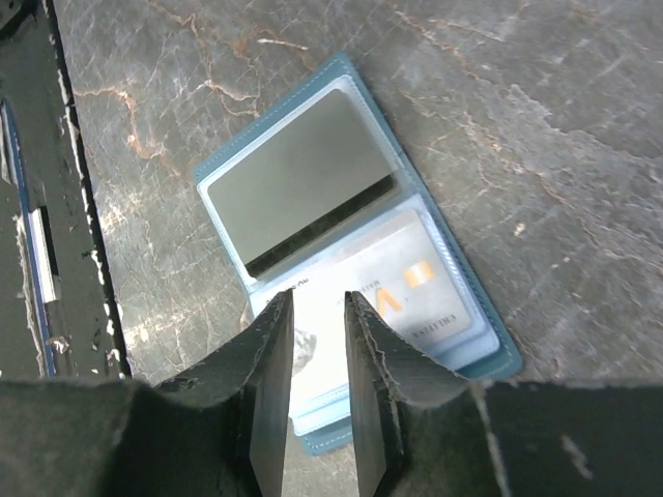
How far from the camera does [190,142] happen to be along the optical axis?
0.854 feet

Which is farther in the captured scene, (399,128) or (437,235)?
(399,128)

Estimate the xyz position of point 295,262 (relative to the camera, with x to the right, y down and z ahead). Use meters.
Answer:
(-0.017, 0.007, 0.210)

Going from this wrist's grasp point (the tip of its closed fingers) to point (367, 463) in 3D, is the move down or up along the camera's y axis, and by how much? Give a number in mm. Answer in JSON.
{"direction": "down", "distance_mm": 31}

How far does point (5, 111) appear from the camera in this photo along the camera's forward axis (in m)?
0.34

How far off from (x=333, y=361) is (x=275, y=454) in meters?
0.09

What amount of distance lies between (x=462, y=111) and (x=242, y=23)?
140 millimetres

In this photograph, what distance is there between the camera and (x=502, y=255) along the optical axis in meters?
0.18

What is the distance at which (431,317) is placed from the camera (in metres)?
0.18

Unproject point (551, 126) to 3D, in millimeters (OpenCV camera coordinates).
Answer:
(87, -48, 179)

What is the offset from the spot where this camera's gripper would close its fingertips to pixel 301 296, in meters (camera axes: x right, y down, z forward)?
(-0.009, 0.005, 0.054)

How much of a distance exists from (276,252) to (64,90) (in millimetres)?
226

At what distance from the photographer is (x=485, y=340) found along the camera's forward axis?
16.9cm

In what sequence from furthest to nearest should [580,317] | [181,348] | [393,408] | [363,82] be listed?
[181,348] → [363,82] → [580,317] → [393,408]

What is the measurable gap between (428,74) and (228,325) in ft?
0.52

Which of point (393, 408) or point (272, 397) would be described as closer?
point (393, 408)

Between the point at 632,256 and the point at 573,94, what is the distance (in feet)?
0.22

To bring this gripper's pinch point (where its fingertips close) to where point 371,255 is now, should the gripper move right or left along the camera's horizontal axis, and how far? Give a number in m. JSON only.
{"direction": "right", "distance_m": 0.021}

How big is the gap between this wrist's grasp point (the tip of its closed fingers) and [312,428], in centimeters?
7.4

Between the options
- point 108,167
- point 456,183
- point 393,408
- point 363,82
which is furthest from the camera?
point 108,167

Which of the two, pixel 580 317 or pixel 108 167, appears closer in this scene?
pixel 580 317

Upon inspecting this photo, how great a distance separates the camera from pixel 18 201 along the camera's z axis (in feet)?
1.05

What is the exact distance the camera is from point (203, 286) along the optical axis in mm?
244

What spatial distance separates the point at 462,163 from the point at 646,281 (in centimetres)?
8.1

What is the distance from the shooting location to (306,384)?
0.643ft

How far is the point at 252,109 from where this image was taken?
0.24 meters

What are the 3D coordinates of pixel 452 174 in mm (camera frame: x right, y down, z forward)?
(52, -32, 193)
